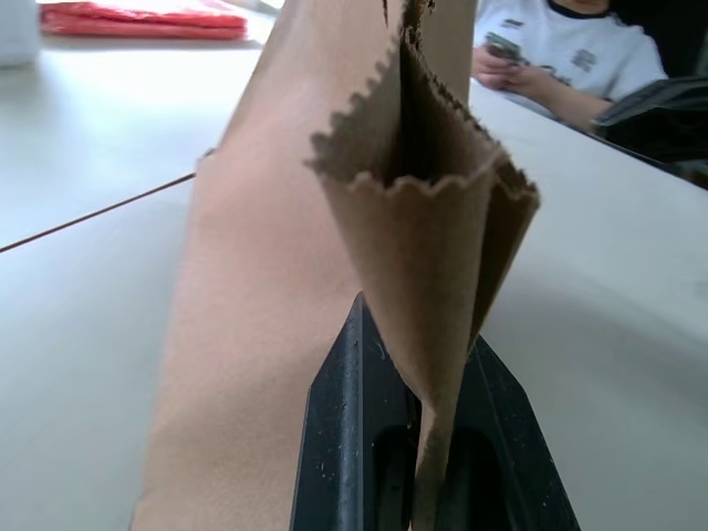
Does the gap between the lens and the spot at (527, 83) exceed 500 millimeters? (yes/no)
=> Yes.
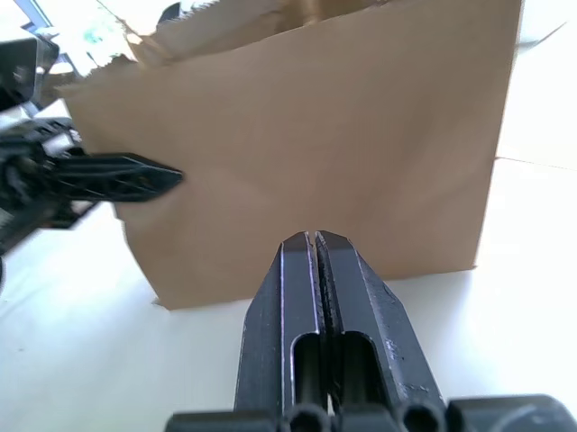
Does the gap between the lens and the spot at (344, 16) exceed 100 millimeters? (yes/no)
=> Yes.
